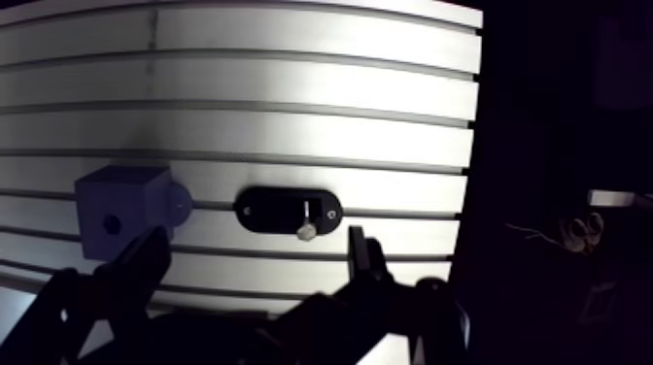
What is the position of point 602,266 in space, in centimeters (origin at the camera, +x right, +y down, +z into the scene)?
(140.5, 37.0, 145.0)

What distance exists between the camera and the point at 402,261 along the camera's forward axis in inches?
15.50

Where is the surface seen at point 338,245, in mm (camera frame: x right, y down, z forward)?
(16, 54, 380)

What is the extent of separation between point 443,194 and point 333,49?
0.184 metres

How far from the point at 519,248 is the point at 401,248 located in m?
1.213

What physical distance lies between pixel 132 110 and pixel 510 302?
159.9cm

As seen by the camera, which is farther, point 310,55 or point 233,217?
point 233,217

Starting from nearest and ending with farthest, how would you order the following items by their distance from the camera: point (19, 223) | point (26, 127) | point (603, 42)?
1. point (26, 127)
2. point (19, 223)
3. point (603, 42)

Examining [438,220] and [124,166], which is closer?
[124,166]

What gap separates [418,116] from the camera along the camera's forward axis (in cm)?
36.1

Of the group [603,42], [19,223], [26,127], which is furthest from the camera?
[603,42]

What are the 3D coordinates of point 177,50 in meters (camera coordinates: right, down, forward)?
(-0.140, -0.137, 0.322)

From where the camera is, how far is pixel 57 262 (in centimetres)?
36.3

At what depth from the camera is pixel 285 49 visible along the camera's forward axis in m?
0.327

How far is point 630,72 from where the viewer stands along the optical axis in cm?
93.5

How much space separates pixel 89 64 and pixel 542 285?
1.757 metres

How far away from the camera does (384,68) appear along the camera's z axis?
341 mm

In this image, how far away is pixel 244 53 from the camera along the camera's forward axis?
330mm

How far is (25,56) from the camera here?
0.297 meters

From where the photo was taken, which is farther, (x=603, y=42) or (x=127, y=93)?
(x=603, y=42)

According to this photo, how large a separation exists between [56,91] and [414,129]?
1.245 feet

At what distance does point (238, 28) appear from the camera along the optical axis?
31.7 centimetres

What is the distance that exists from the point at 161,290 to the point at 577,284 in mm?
1815
